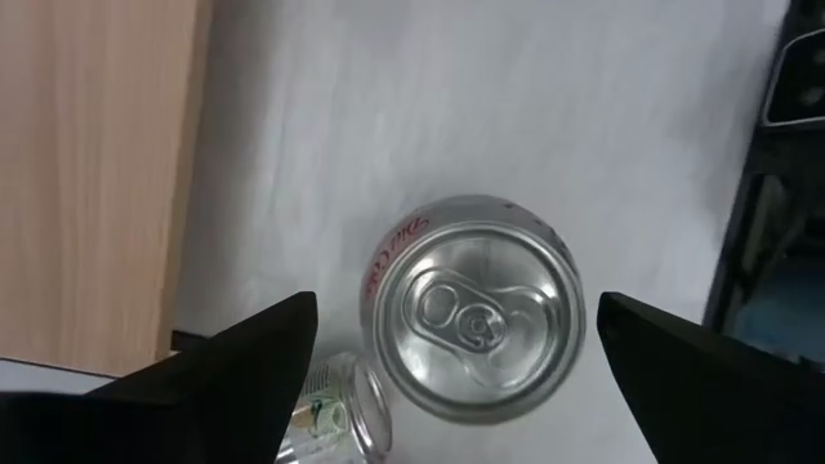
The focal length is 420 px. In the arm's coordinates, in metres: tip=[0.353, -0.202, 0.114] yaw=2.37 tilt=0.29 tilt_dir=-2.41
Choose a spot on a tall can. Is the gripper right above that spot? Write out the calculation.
Tall can: at (473, 302)
Where the gripper would land: (454, 309)
Error right in the picture ≈ 0.004 m
Error up in the picture ≈ 0.003 m
Picture right, in the arm's axes = (cos(yaw), sin(yaw)) = (cos(2.37), sin(2.37)) = (-0.717, 0.697)
Picture up, in the arm's axes = (-sin(yaw), cos(yaw)) = (-0.697, -0.717)
Move = error right × picture right + error up × picture up = 0.004 × (-0.717, 0.697) + 0.003 × (-0.697, -0.717) = (-0.005, 0.001) m
Goal = tip + move = (0.353, -0.202) + (-0.005, 0.001) = (0.348, -0.201) m
Distance to move = √((-0.005)² + 0.001²) = 0.005 m
Lined up (within 0.02 m)? 0.005 < 0.02, so yes
